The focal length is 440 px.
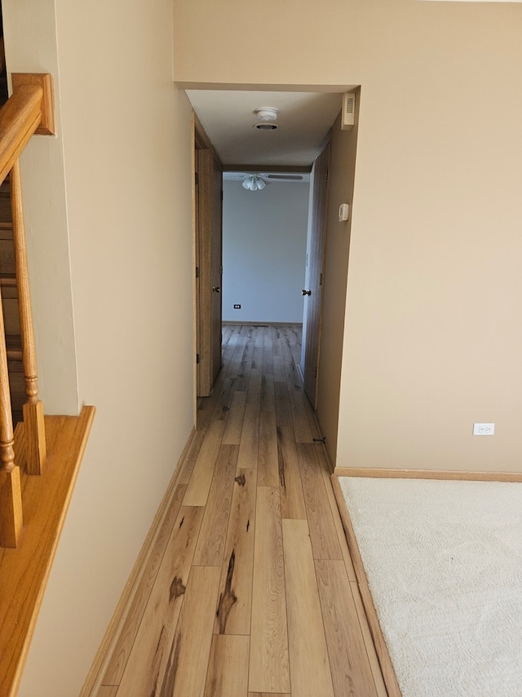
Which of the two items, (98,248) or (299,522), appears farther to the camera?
(299,522)

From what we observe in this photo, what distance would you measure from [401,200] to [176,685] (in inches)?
92.8

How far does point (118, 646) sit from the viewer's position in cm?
151

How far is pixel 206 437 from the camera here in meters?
3.21

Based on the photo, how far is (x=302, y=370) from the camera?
4.90 metres

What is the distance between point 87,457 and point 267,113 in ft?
8.12

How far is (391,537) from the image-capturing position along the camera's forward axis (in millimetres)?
2131

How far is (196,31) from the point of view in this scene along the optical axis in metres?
2.26

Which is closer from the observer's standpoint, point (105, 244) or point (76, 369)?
point (76, 369)

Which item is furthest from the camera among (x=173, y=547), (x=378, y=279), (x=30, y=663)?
(x=378, y=279)

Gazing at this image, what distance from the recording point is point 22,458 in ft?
3.66

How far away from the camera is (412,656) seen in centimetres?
150

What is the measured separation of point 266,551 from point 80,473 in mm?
1102

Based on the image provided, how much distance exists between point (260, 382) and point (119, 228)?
10.5 ft

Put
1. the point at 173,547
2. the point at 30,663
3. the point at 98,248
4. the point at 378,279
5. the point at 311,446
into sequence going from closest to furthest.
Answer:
the point at 30,663, the point at 98,248, the point at 173,547, the point at 378,279, the point at 311,446

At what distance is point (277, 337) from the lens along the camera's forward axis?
7133 millimetres

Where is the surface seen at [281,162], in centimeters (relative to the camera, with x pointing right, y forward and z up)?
(21, 454, 191)

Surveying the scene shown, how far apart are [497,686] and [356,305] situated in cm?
175

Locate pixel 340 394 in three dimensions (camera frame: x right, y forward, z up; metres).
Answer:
(0.48, 2.65, -0.28)

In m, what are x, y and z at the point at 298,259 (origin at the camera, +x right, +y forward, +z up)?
(0.69, 8.00, 1.60)

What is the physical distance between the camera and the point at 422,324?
2.54m

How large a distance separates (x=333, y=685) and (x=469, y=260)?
2.09 m

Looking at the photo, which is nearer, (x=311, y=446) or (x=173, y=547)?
(x=173, y=547)
